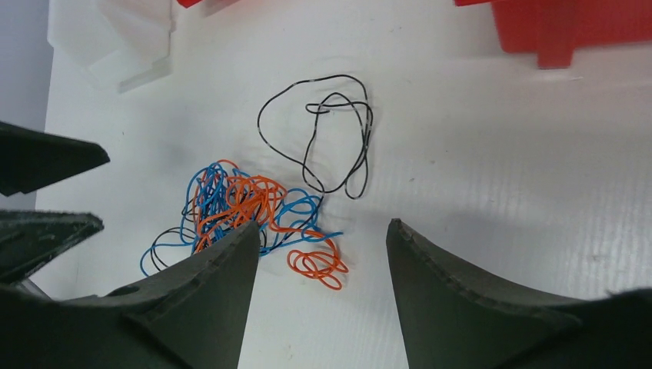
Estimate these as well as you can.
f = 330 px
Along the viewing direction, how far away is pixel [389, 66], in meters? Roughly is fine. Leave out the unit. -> 0.22
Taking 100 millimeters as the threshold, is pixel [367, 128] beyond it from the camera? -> yep
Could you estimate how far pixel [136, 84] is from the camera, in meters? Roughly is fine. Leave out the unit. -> 0.42
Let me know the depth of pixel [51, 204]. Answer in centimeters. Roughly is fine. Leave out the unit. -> 55
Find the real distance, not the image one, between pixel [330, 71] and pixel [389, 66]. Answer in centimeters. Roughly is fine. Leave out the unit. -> 5
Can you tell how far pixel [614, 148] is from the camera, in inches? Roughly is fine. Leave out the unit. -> 6
